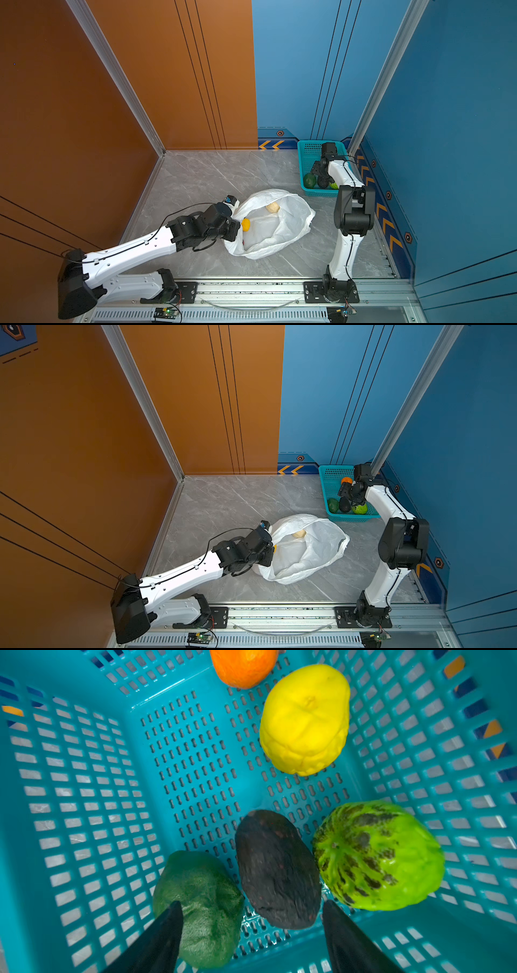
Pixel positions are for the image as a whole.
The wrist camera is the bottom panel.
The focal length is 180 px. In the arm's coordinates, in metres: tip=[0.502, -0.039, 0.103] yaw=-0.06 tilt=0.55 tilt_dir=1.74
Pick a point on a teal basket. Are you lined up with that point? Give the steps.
Teal basket: pixel (70, 790)
Where the gripper would land: (255, 893)
Offset right in the image: about -0.129 m
Offset up in the image: about 0.062 m
Image right, in the arm's axes = (cos(yaw), sin(yaw)) = (cos(-0.06), sin(-0.06)) = (0.998, -0.060)
Image up, in the arm's axes = (-sin(yaw), cos(yaw)) = (0.060, 0.998)
Move = offset right * image right + offset up * image up = -0.129 * (0.998, -0.060) + 0.062 * (0.060, 0.998) = (-0.125, 0.070) m
Goal = tip + move = (0.502, -0.039) + (-0.125, 0.070) = (0.377, 0.031) m
Distance to move = sqrt((-0.125)^2 + 0.070^2) = 0.143 m
Lined up (within 0.02 m)? 0.143 >= 0.02, so no
